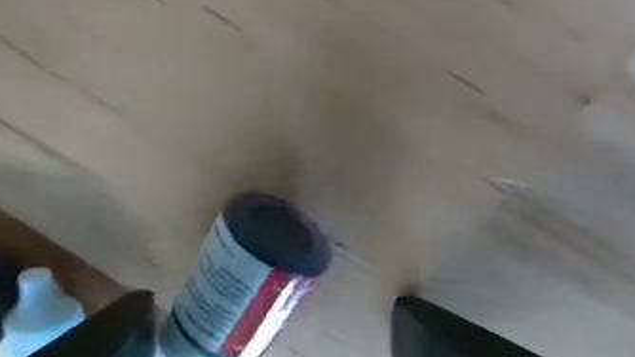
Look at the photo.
Does the red-labelled bottle at <238, 293> sit beyond the 200 millimeters mark from the camera?
no
What's the depth of pixel <44, 297> in this frame?
Approximately 106 millimeters.
Estimate the real-world distance between pixel <65, 308> and the red-labelled bottle at <238, 293>.
That's roughly 40 millimeters.
